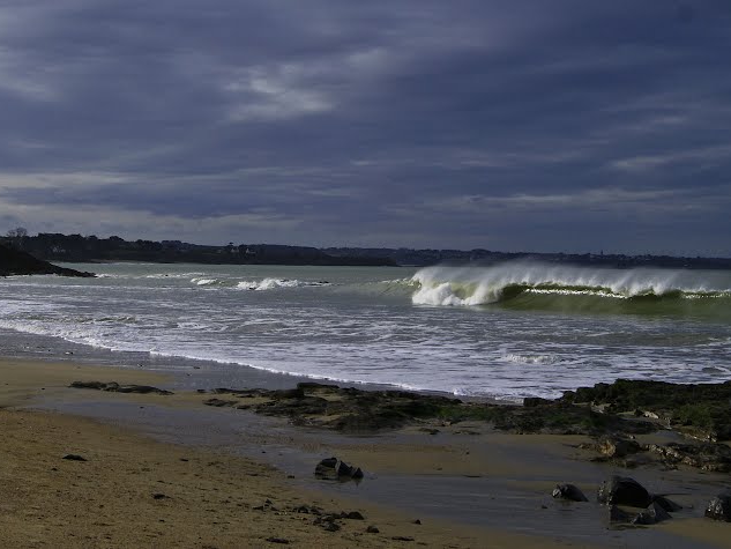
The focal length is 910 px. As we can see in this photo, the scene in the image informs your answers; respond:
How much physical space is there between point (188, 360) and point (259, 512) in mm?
11336

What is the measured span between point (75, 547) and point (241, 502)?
1.83 m

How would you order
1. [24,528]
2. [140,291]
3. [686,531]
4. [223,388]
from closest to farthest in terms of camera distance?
[24,528], [686,531], [223,388], [140,291]

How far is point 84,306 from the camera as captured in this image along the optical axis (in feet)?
110

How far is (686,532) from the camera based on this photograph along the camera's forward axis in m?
6.18

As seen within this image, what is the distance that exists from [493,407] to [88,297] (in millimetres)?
33695

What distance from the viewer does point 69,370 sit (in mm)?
14980

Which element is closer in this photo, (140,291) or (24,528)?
(24,528)

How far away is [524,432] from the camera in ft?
32.5

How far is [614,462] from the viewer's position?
8607 mm

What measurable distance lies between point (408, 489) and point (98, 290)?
46.6 metres

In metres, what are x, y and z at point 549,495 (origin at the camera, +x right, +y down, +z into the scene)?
(1.46, 1.76, 7.27)

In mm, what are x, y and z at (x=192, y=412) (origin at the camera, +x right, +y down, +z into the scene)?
(-2117, 1679, 11040)

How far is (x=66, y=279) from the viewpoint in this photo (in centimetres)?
7850

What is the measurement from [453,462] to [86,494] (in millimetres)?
3536

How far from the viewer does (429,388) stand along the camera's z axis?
44.2 ft

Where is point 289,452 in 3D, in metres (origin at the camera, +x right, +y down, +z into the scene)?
(-0.74, 1.73, 8.80)

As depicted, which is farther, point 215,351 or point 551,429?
point 215,351

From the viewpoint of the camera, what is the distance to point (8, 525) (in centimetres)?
506

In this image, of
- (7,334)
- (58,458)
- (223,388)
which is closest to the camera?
(58,458)

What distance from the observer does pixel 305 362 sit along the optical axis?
1679 cm

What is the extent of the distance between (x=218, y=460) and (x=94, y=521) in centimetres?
283

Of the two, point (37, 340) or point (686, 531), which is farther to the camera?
point (37, 340)
